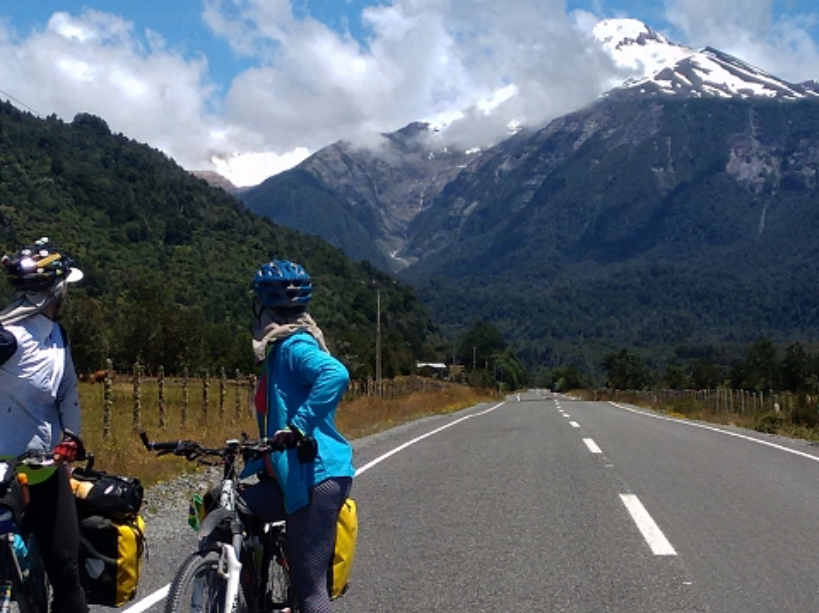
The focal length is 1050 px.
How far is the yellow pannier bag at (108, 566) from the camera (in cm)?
448.0
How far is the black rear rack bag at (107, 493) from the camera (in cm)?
449.6
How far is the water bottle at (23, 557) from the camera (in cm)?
421.5
